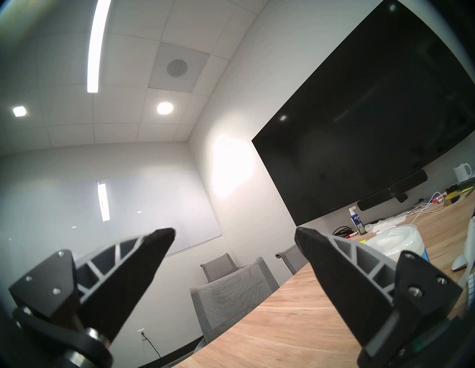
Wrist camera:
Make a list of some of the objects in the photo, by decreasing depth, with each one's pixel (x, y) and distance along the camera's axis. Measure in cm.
- gray mesh chair: [222, 266], 242.3 cm
- whiteboard: [78, 252], 173.4 cm
- gray mesh chair: [292, 256], 114.2 cm
- blue spray bottle: [355, 217], 112.2 cm
- black soundbar: [397, 190], 96.5 cm
- large black television: [392, 98], 90.0 cm
- gray mesh chair: [219, 304], 87.7 cm

